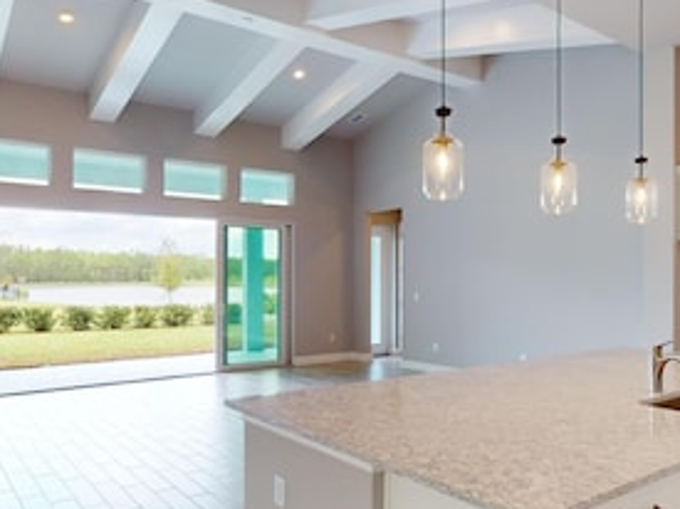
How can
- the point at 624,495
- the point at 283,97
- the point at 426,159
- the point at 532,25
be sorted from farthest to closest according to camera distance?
1. the point at 283,97
2. the point at 532,25
3. the point at 426,159
4. the point at 624,495

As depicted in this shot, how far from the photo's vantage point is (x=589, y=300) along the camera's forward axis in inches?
259

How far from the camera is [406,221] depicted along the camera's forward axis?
28.9 feet

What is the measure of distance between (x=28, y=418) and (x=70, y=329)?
155 inches

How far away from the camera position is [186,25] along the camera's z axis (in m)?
6.38

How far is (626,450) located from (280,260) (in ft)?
24.8

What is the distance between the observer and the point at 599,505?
4.79ft

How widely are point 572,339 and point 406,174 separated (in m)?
3.41

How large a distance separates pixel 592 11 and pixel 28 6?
16.7 feet

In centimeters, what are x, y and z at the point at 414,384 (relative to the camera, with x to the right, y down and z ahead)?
(34, 62, 278)

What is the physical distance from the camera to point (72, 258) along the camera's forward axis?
856cm

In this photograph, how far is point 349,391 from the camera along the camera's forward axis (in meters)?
2.61

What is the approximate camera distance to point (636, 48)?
5.41 metres

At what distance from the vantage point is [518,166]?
7.32 m

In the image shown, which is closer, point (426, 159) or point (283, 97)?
point (426, 159)

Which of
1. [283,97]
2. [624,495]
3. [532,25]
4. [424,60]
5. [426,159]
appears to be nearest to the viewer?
[624,495]

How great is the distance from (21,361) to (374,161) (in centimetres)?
623

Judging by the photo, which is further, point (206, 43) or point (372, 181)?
point (372, 181)

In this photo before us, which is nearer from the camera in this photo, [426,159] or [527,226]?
[426,159]

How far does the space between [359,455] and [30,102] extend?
267 inches

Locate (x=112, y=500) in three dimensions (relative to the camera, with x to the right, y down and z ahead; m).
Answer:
(-1.44, 1.55, 3.56)

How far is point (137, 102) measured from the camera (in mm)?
7657

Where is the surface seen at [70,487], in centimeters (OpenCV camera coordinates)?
(-180, 156, 376)
